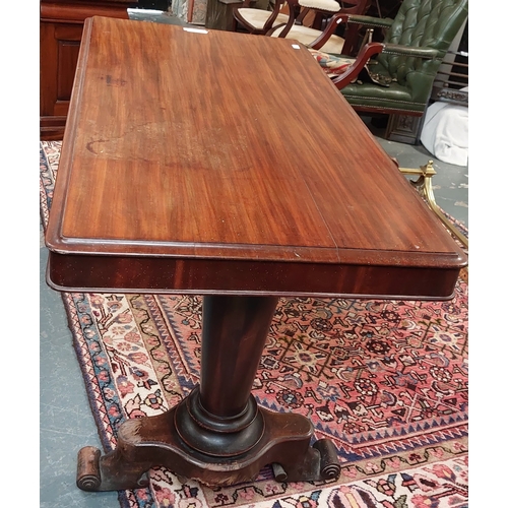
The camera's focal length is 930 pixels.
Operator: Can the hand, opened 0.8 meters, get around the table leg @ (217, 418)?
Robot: Yes.
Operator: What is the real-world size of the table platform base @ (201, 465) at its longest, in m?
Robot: Roughly 0.56 meters at its longest.
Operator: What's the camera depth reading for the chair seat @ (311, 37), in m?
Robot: I'd say 4.46 meters.
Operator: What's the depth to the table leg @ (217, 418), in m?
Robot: Maybe 2.06 meters.
